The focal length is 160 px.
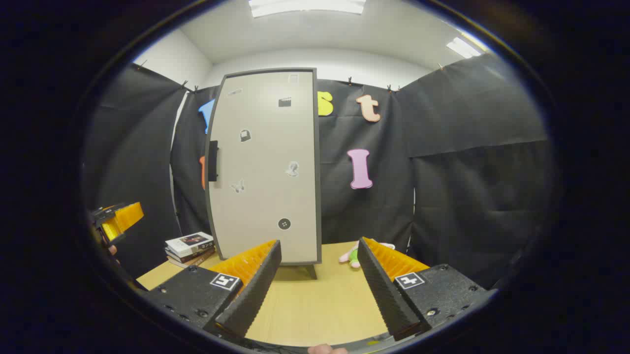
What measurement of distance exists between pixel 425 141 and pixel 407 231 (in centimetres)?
75.2

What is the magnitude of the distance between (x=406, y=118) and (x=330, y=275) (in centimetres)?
116.6

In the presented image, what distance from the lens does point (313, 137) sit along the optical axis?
468 mm

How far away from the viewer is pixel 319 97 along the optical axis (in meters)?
1.039

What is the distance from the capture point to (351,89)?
1054 millimetres

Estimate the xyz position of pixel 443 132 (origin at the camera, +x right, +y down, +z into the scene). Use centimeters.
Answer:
(75.5, -32.1, 67.6)

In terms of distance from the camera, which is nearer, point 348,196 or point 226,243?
point 226,243

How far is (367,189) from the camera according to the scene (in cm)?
104.2

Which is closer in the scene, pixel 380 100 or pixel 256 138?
pixel 256 138

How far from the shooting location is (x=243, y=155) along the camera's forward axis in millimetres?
443

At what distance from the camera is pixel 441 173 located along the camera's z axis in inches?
29.08

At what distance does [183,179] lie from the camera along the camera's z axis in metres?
0.815

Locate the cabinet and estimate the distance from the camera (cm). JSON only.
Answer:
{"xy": [268, 167], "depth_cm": 45.5}

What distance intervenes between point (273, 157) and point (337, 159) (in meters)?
0.652

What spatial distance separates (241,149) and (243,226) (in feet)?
0.904

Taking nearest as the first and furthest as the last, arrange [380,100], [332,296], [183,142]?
[332,296] → [183,142] → [380,100]

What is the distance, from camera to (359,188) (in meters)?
1.042

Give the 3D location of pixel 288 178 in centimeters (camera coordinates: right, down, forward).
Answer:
(-8.3, -0.8, 46.3)
